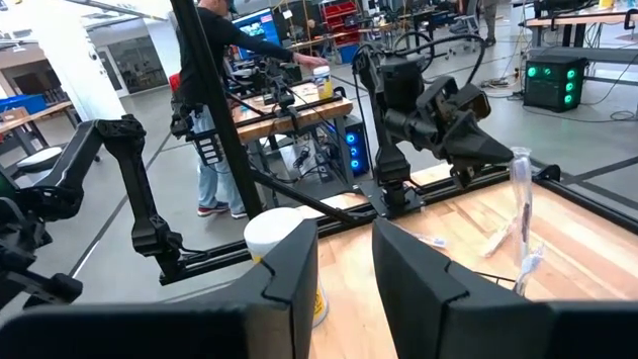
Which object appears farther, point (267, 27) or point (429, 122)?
point (267, 27)

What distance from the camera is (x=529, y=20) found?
11.474 feet

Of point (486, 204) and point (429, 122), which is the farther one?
point (486, 204)

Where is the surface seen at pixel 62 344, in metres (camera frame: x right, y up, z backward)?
(-0.028, -0.018, -0.035)

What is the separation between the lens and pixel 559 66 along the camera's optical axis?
3.110 meters

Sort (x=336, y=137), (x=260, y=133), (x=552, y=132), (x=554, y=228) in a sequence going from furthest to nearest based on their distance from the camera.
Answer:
(x=552, y=132), (x=336, y=137), (x=260, y=133), (x=554, y=228)

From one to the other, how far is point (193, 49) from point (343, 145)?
68.98 inches

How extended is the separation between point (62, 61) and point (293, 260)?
5.840 metres

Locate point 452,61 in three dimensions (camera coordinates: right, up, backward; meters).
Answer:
(2.410, 2.136, -5.900)

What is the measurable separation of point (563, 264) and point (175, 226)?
285.1cm

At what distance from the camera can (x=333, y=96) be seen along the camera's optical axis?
7.215 feet

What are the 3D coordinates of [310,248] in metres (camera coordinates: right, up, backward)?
(-0.002, -0.017, -0.082)

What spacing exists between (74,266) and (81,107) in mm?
3051

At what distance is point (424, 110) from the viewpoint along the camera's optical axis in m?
0.450

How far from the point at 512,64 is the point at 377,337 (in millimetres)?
5563

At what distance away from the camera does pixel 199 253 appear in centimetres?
86.5

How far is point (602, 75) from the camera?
130.41 inches

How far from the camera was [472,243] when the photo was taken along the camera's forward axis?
719 millimetres

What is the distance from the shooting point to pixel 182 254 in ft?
2.799

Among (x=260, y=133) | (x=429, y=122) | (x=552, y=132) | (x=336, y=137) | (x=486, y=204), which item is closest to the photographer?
(x=429, y=122)

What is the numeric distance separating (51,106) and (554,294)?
19.153 ft

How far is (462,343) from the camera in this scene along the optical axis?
0.055 metres

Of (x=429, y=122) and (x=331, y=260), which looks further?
(x=331, y=260)
